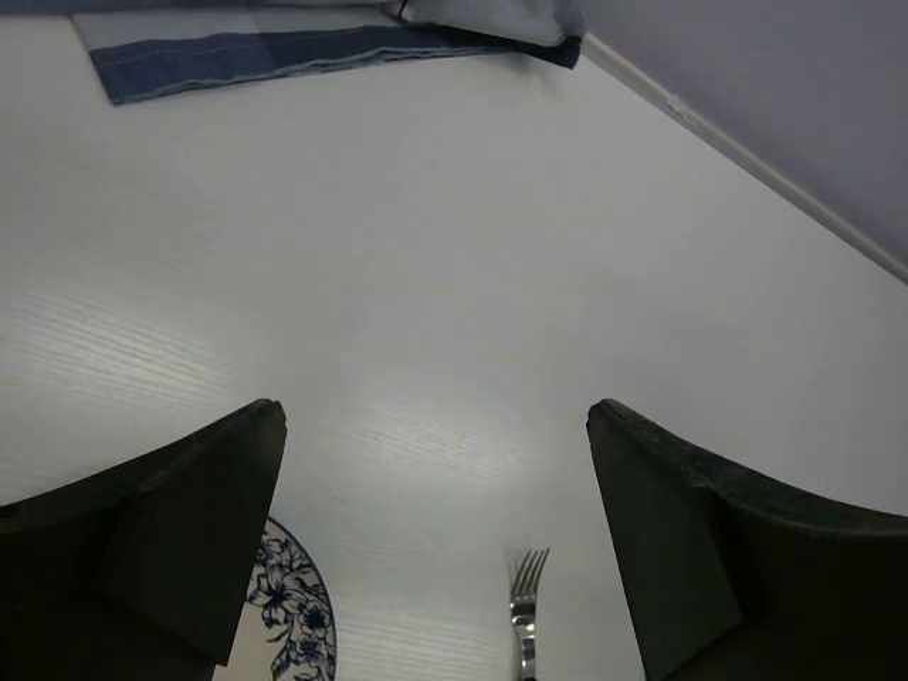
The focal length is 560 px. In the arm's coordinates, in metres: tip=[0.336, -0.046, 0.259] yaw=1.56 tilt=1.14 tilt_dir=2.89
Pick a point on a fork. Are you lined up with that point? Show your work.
Fork: pixel (525, 589)
Going straight down, the gripper lands at: (278, 436)
Gap right in the image ≈ 0.195 m
Gap up in the image ≈ -0.118 m
Image right, in the arm's axes = (cos(yaw), sin(yaw)) = (cos(1.56), sin(1.56)) = (0.011, 1.000)
Image up, in the arm's axes = (-sin(yaw), cos(yaw)) = (-1.000, 0.011)
Move = gap right × image right + gap up × image up = 0.195 × (0.011, 1.000) + (-0.118) × (-1.000, 0.011) = (0.120, 0.194) m
Target = tip + move = (0.336, -0.046) + (0.120, 0.194) = (0.456, 0.148) m
Distance to move = √(0.120² + 0.194²) = 0.228 m
Lined up (within 0.02 m)? 0.228 ≥ 0.02, so no
